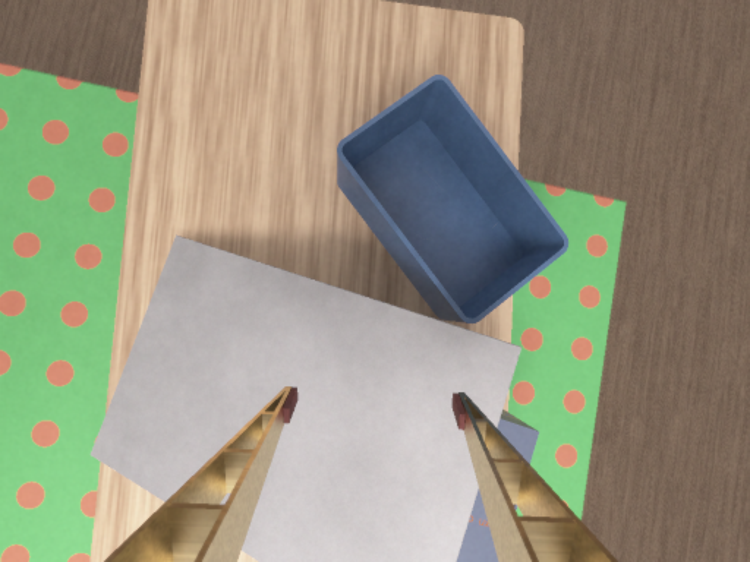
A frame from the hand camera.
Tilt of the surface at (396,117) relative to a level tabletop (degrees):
90
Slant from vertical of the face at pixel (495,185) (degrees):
0
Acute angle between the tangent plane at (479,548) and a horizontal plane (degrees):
0
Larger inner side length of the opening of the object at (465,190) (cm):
13
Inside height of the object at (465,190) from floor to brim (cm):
6
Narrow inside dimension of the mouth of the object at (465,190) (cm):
8
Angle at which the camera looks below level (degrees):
84
